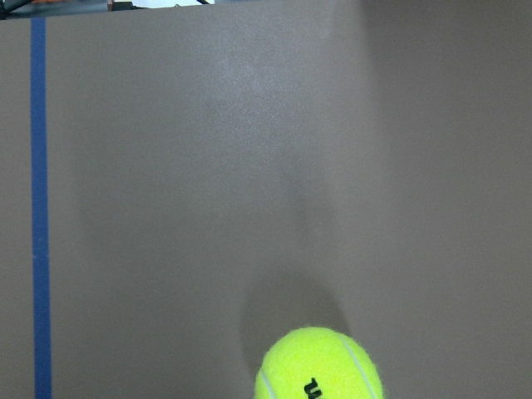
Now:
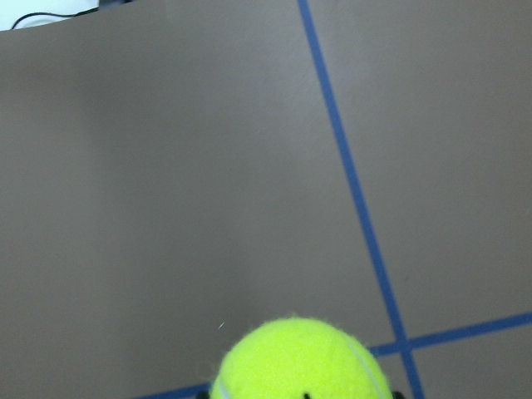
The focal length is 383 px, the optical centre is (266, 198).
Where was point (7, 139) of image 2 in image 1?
out of view
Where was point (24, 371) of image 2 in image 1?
out of view
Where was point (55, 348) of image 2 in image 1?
out of view
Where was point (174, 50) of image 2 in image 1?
out of view
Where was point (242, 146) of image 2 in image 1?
out of view
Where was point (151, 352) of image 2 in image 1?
out of view
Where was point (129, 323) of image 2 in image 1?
out of view
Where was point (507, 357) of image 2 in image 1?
out of view
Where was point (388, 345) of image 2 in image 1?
out of view
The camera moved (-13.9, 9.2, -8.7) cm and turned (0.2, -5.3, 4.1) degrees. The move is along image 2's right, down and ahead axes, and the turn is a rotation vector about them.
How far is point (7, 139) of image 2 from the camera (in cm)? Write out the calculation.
In image 1: out of view, so can't triangulate
Depth by eye ≈ 35.5 cm
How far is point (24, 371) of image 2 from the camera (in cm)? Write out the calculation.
In image 1: out of view, so can't triangulate
Depth by eye ≈ 32.2 cm
